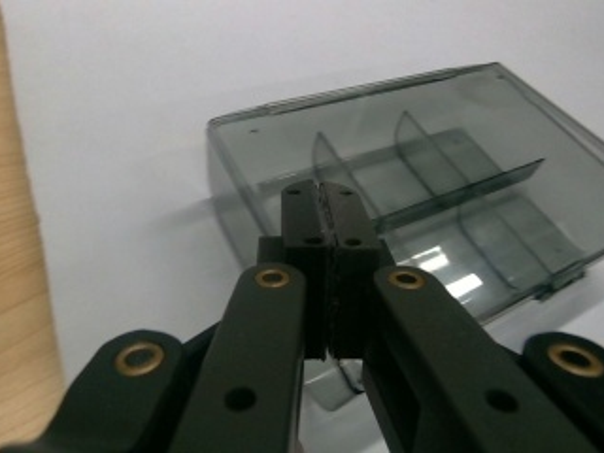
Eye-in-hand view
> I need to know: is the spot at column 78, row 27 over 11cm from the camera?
Yep
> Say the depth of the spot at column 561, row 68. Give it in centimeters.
About 36.0cm
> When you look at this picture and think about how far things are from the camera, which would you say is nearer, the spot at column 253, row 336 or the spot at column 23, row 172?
The spot at column 253, row 336
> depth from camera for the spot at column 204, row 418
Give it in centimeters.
About 4.8cm
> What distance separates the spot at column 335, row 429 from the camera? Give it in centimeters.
About 15.8cm
